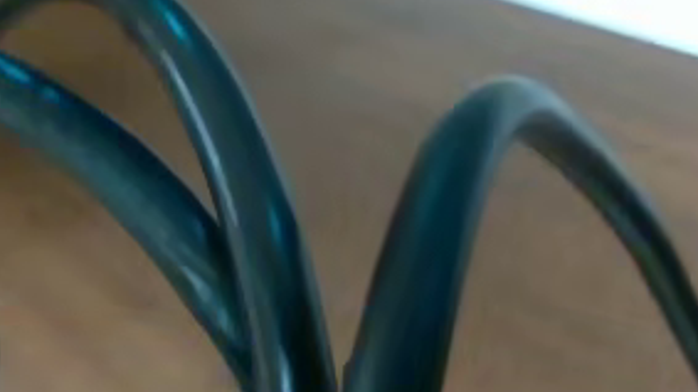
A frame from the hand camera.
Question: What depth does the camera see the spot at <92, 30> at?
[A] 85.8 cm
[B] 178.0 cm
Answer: [A]

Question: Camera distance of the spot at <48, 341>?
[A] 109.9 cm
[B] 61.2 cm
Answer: [B]

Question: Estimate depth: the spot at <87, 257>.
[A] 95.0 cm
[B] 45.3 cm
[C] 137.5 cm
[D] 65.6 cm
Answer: [D]

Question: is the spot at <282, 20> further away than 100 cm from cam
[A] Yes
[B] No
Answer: [B]

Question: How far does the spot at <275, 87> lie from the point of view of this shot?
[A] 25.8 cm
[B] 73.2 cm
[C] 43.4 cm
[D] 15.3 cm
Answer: [B]

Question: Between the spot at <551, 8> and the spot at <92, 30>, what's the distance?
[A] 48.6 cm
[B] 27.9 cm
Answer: [A]

